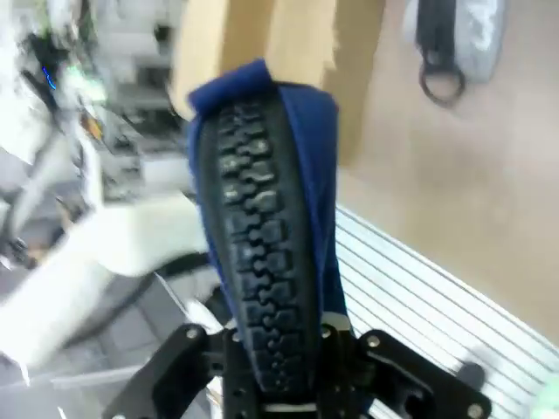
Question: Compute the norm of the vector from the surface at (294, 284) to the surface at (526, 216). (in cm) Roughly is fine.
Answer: It comes to 28 cm.

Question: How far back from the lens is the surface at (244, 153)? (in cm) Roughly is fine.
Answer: Close to 7 cm.

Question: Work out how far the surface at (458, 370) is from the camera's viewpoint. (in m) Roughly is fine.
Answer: Maybe 0.31 m.

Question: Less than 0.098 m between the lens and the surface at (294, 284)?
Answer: yes

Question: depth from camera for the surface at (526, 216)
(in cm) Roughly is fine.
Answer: About 24 cm.

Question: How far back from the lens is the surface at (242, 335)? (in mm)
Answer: Estimated at 82 mm.

